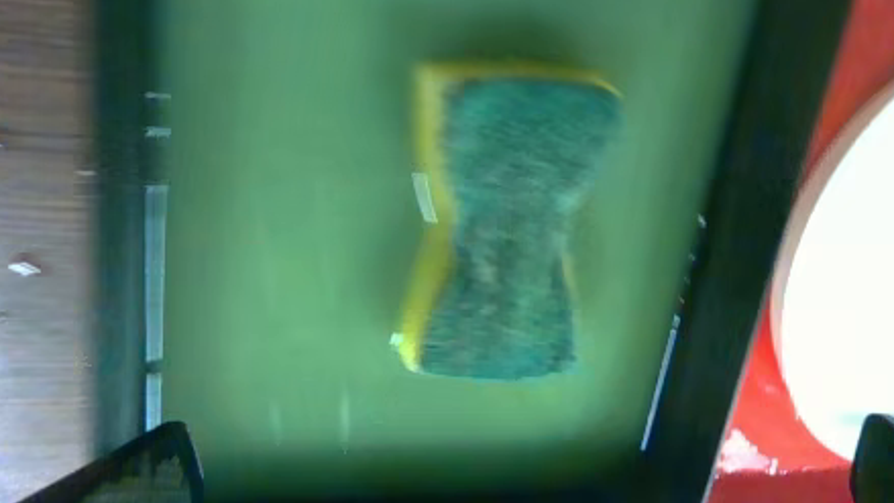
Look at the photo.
<question>distance camera the sponge
a) 0.052 metres
b) 0.180 metres
c) 0.119 metres
d) 0.079 metres</question>
<answer>b) 0.180 metres</answer>
<question>The gripper should point straight at the sponge. How far must it move in each in-plane direction in meters?</question>
<answer>Left by 0.003 metres, up by 0.018 metres</answer>
